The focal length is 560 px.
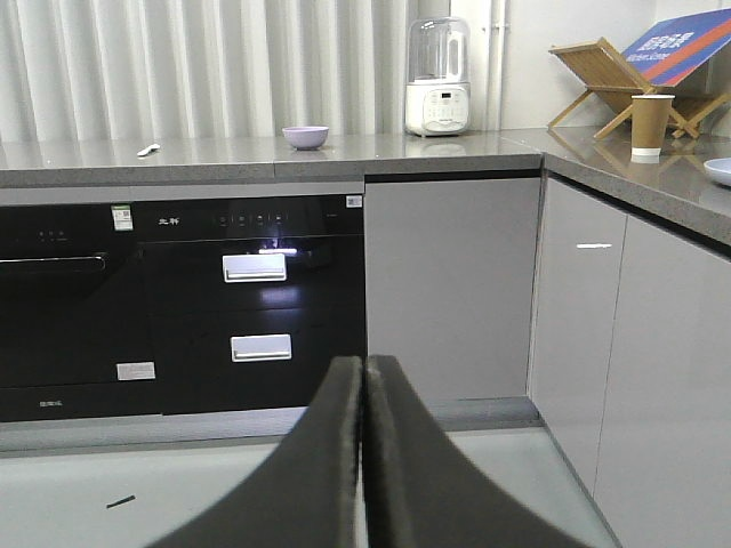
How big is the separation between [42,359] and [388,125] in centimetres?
134.7

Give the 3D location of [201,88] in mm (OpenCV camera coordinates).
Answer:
(-572, -591, 2009)

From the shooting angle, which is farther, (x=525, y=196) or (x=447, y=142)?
(x=447, y=142)

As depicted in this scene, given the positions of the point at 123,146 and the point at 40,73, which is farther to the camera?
the point at 40,73

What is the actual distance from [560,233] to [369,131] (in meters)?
0.90

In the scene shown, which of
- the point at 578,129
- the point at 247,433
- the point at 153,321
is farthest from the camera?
the point at 578,129

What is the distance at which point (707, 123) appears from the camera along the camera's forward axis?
5.628 ft

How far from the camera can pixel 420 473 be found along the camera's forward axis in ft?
0.24

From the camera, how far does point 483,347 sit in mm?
1645

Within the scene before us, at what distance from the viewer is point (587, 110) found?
2.07 m

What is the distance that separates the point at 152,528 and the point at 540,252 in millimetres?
1202

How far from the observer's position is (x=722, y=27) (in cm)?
151.8

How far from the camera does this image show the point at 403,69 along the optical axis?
6.564 feet

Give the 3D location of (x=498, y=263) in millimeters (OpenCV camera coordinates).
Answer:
(371, 21, 1560)

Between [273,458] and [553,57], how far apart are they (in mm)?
2166

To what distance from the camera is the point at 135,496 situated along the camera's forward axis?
1496 millimetres

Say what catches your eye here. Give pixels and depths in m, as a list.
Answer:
- pale blue plate [720, 172]: 1.009 m
- brown paper cup [650, 123]: 1.312 m
- white blender [439, 79]: 1.842 m
- lilac bowl [306, 137]: 1.593 m
- wooden rack [605, 67]: 1.656 m
- small pale spoon [150, 148]: 1.658 m

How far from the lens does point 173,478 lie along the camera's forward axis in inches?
61.05
